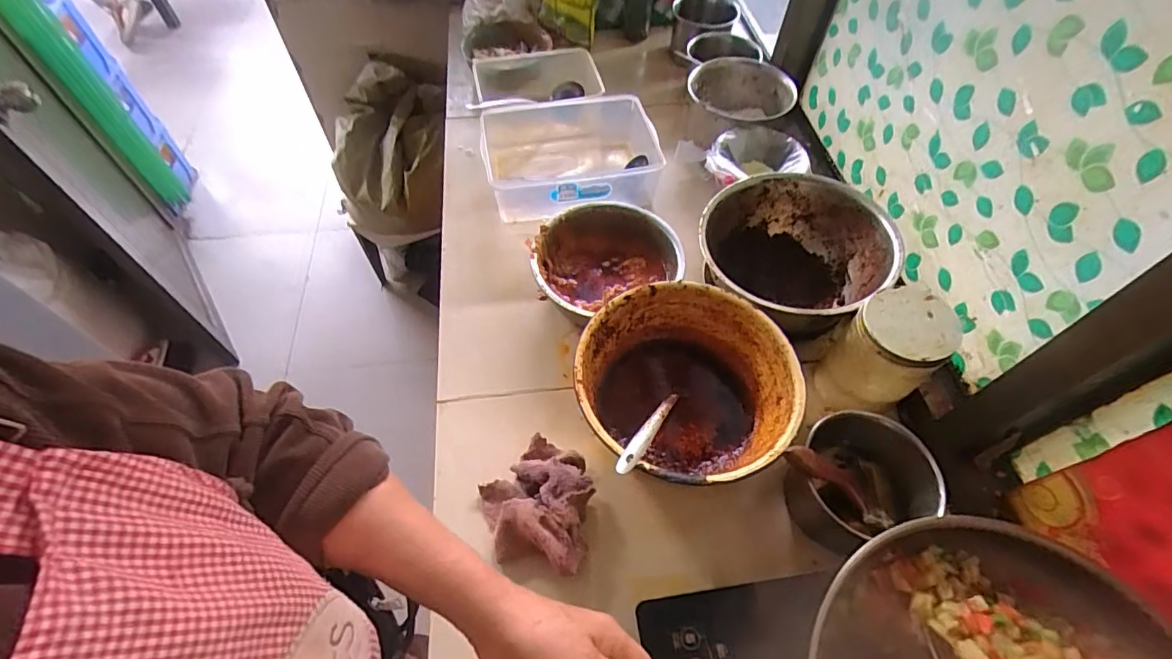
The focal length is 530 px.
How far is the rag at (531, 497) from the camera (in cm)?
59.5
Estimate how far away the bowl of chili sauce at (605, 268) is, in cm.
76.6
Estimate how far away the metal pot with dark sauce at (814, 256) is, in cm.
75.2
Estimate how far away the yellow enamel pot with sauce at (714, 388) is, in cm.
62.7
